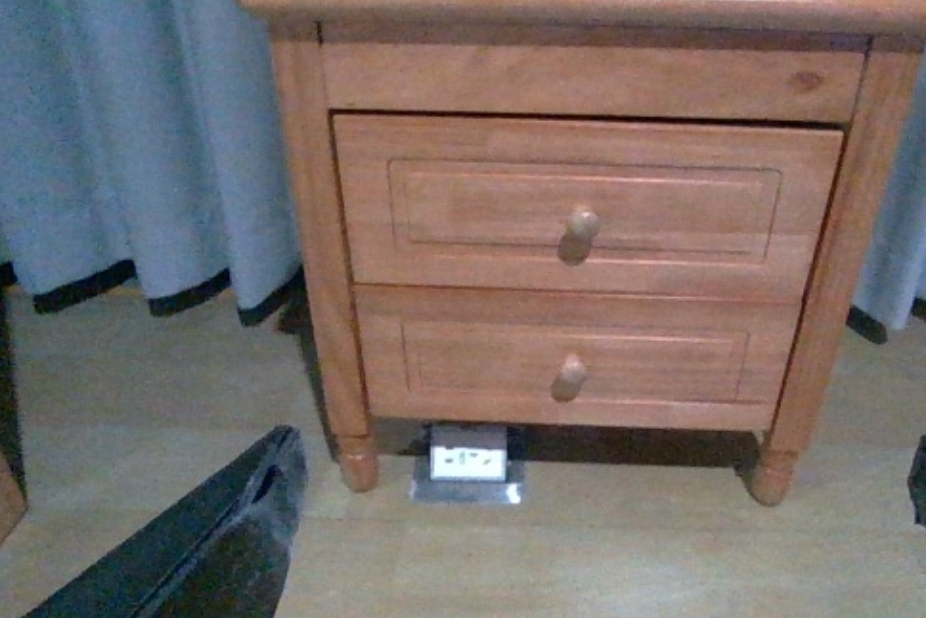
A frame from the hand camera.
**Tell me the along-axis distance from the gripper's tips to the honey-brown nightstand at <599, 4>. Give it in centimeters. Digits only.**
41.5

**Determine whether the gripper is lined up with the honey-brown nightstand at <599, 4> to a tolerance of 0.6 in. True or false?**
False.

